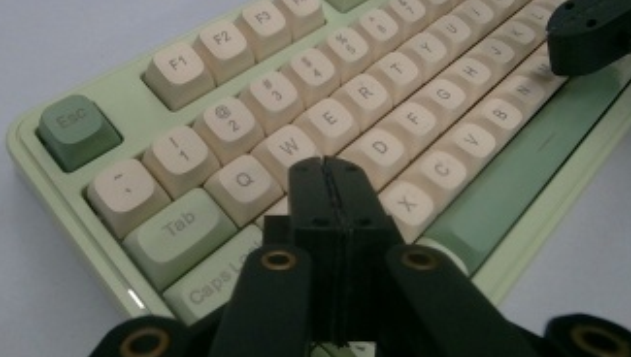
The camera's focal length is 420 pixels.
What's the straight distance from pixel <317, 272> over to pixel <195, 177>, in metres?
about 0.061 m
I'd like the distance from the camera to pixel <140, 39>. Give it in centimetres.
about 18.9 cm
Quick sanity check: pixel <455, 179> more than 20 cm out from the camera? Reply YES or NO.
NO
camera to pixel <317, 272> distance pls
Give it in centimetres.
about 7.6 cm
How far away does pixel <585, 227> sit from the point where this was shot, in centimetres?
about 17.5 cm
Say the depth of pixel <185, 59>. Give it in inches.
about 5.4 in
